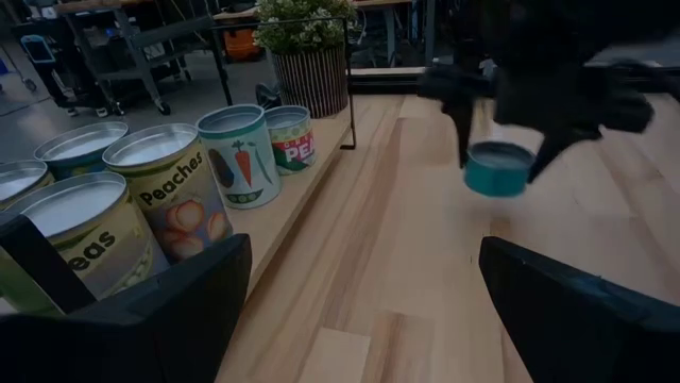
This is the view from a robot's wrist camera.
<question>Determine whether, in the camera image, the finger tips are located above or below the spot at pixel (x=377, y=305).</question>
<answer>Above</answer>
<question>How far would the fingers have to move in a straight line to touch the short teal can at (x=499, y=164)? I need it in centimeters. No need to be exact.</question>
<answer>26 cm</answer>
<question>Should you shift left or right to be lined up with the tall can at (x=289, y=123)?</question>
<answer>Left</answer>
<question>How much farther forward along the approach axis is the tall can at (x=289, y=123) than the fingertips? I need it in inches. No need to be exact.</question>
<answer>11 in</answer>
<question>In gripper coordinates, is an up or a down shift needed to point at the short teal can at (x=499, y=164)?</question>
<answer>Down</answer>
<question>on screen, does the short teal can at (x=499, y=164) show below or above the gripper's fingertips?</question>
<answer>Above</answer>
